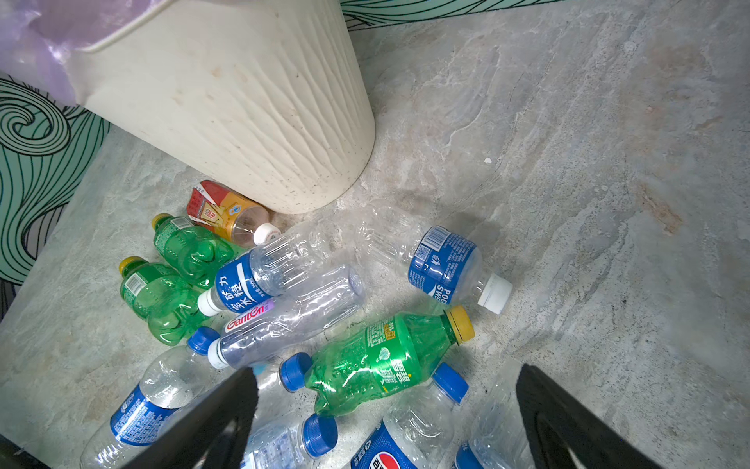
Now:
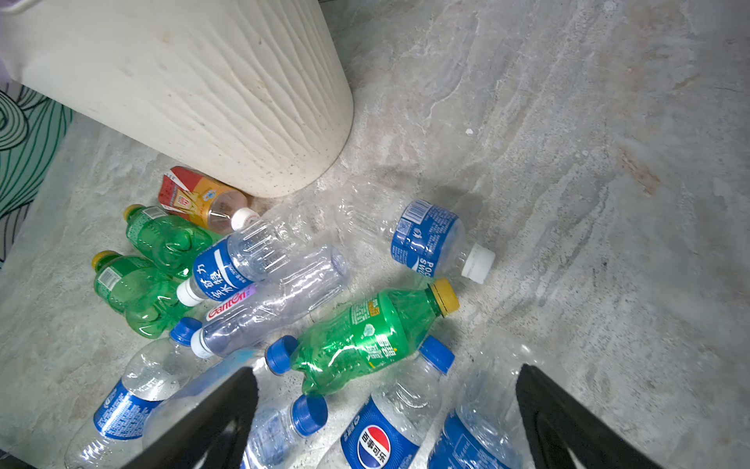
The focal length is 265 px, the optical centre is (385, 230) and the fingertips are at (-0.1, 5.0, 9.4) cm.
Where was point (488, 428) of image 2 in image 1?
[502, 465]
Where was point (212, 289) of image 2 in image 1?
[232, 301]
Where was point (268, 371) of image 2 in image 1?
[281, 386]
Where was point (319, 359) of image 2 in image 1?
[333, 379]
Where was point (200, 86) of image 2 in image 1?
[240, 114]
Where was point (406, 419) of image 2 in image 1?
[417, 449]
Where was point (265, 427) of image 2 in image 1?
[274, 444]
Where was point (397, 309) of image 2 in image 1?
[412, 333]
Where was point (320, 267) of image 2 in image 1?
[337, 286]
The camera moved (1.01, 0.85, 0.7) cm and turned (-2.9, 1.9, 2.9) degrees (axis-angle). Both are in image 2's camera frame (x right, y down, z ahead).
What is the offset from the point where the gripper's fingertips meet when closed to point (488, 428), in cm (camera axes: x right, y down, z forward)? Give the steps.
In image 1: (502, 465)
Lens distortion: small, but non-square pixels can throw off triangulation
Estimated depth: about 18.9 cm
Right of the camera: about 7.3 cm
Down from the camera: about 13.2 cm
From the fingertips = (right, down, depth) - fingertips = (7.3, 13.2, 18.9) - (-0.1, 5.0, 9.4) = (7.4, 8.2, 9.5) cm
Between the fingers? no
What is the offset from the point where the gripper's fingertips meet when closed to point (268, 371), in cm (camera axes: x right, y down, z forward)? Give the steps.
In image 1: (281, 386)
Lens distortion: small
Corrected for the turn = (281, 386) rotated by (2.9, -1.9, -2.9) degrees = (281, 375)
Disparity in x = 281 - 268 = 13 px
Pixels from centre = 281 - 385 = -104 px
Depth = (focal length * move right - pixels from centre * move ahead) / disparity = (265 * 1.01 - (-104) * 0.7) / 13 = (267.65 - (-72.8)) / 13 = 340.45 / 13 = 26.2 cm
Right of the camera: about -11.6 cm
Down from the camera: about 13.1 cm
From the fingertips = (right, down, depth) - fingertips = (-11.6, 13.1, 26.2) - (-0.1, 5.0, 9.4) = (-11.5, 8.1, 16.8) cm
Between the fingers? no
